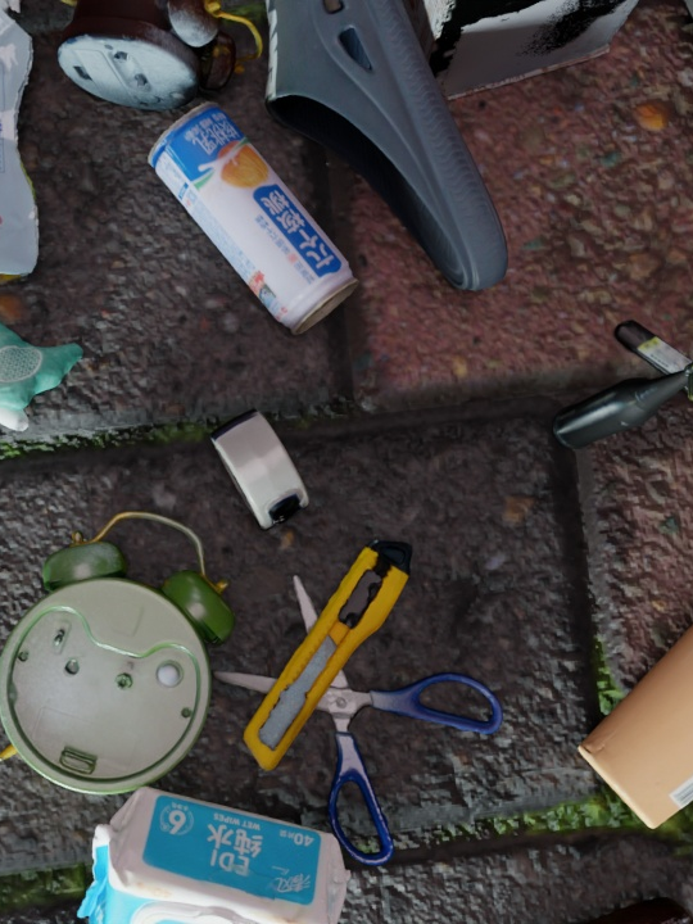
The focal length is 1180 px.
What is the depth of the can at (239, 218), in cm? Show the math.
Opposite edges: (175, 123), (329, 314)
Real size across the view ≈ 14.3 cm
Size in pixels = √((329 - 175)² + (314 - 123)²) = 245 px
Depth = focal length · real size / size in pixels = 1180 · 14.3 / 245 = 68.9 cm
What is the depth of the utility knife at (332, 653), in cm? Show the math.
Opposite edges: (402, 543), (255, 759)
Real size across the view ≈ 14.9 cm
Size in pixels = √((402 - 255)² + (759 - 543)²) = 261 px
Depth = focal length · real size / size in pixels = 1180 · 14.9 / 261 = 67.4 cm
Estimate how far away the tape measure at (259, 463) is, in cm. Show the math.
Opposite edges: (232, 419), (289, 519)
Real size across the view ≈ 6.5 cm
Size in pixels = √((289 - 232)² + (519 - 419)²) = 115 px
Depth = focal length · real size / size in pixels = 1180 · 6.5 / 115 = 66.7 cm
